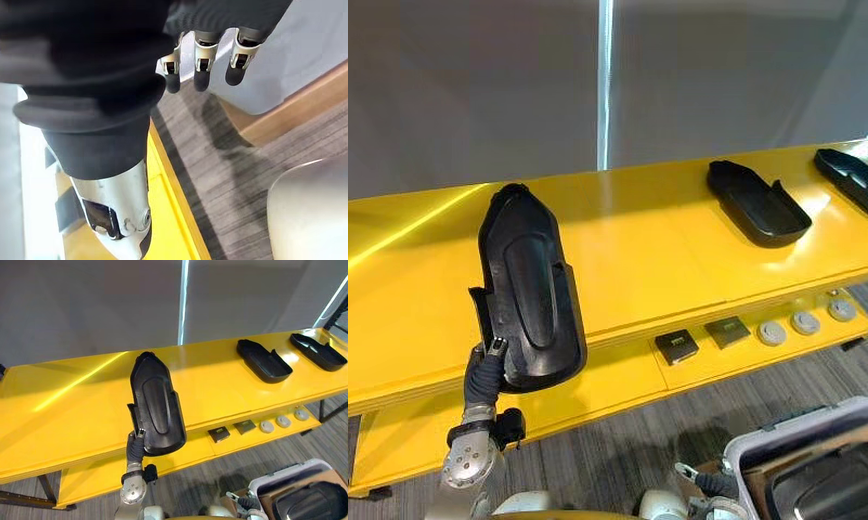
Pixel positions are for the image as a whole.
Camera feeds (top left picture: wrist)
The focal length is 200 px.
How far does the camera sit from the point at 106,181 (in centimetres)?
7.2

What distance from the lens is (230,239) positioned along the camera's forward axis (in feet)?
1.855

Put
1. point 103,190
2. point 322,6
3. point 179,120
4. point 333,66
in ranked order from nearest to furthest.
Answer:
point 103,190 < point 322,6 < point 333,66 < point 179,120

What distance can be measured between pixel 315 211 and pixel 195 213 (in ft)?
1.828

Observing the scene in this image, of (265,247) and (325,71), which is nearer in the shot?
(325,71)

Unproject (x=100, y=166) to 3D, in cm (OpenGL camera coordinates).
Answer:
(-2.5, -1.3, -6.7)

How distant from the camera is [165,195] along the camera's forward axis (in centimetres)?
47.4

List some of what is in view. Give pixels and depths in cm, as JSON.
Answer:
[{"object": "grey carpet floor", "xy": [229, 184], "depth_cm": 60.5}]

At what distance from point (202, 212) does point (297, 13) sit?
1.880 feet

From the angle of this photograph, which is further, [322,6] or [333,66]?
[333,66]

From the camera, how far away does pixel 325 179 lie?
5.34 inches

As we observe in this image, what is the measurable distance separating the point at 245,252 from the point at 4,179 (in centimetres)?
107.9

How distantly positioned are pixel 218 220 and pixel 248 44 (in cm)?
58.7

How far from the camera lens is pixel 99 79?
0.049 m

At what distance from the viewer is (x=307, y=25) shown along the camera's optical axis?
0.224 m

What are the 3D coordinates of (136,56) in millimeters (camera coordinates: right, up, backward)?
(-10, 19, -51)

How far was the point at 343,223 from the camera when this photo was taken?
112mm

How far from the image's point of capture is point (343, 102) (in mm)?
509
